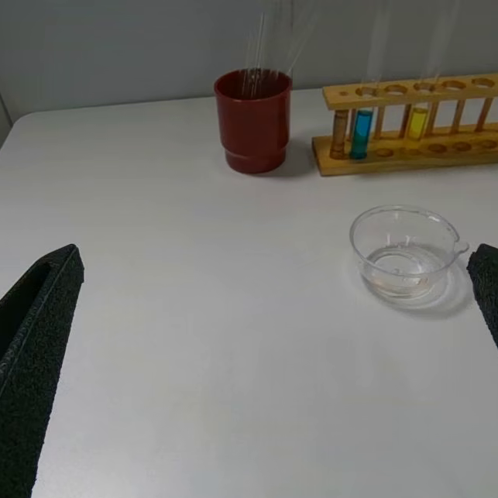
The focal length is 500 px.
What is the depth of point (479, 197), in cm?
49.1
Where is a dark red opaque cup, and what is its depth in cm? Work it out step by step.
Pixel: (255, 113)
Opposite edges: (219, 120), (288, 122)
Apparent size = √((288 − 219)² + (122 − 120)²) = 69 px
True size ≈ 7.2 cm
Distance = focal length × true size ÷ apparent size = 500 × 7.2 ÷ 69 = 52.2 cm
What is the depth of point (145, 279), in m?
0.45
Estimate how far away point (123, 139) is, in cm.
61.4
